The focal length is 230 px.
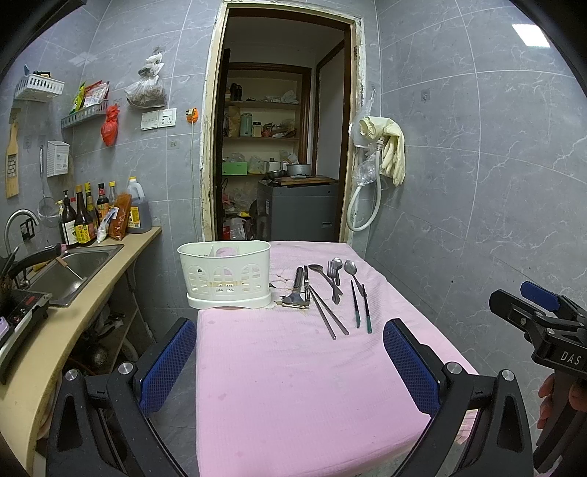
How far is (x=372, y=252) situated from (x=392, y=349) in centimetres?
112.4

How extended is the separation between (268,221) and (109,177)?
1.02m

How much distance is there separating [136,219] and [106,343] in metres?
0.55

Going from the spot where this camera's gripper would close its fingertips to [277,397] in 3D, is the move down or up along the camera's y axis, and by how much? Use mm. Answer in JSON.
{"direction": "down", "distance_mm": 162}

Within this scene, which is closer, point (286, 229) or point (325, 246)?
point (325, 246)

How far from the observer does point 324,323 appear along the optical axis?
42.9 centimetres

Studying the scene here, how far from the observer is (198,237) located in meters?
1.00

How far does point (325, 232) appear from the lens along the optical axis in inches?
61.07

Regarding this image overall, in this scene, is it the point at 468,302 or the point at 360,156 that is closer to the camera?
the point at 468,302

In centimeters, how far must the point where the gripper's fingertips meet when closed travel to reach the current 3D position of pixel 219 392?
23.2

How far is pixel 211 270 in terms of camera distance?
0.41m

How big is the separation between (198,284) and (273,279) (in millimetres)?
203

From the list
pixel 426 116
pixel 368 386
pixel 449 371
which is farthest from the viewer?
pixel 426 116

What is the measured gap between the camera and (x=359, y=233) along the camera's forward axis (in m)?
1.17

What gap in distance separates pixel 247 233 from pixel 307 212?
0.74m

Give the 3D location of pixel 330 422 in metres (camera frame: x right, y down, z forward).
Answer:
(0.052, 0.217, 0.234)

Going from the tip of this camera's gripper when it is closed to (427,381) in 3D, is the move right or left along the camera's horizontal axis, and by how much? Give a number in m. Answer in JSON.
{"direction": "right", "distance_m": 0.050}

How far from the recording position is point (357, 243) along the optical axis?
1191 millimetres

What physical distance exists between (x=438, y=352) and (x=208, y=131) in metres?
1.08

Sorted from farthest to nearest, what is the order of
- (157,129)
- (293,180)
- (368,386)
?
1. (293,180)
2. (157,129)
3. (368,386)

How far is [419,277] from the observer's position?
803 mm

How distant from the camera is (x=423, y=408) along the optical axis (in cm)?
5.9

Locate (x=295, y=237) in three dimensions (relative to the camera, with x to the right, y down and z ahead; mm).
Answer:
(33, -124, 1496)

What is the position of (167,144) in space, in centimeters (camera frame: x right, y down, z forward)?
(-53.4, -48.6, 78.8)

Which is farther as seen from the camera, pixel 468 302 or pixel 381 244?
pixel 381 244

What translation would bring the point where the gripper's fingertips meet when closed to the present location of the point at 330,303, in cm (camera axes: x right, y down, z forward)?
(9.0, 7.1, 36.1)

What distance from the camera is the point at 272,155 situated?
2.15m
